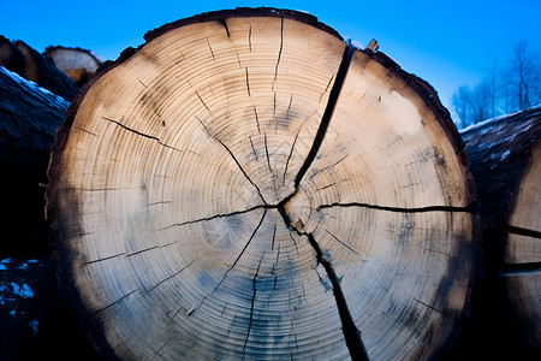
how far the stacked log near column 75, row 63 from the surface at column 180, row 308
around 229.6 cm
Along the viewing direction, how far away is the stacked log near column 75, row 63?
around 257.0 cm
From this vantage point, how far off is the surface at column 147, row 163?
around 84.8 cm
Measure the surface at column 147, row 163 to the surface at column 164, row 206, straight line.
around 10.1 cm
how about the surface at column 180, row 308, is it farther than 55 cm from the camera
yes
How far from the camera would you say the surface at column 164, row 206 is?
around 85.6 cm
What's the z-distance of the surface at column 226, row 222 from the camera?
around 86.2 cm
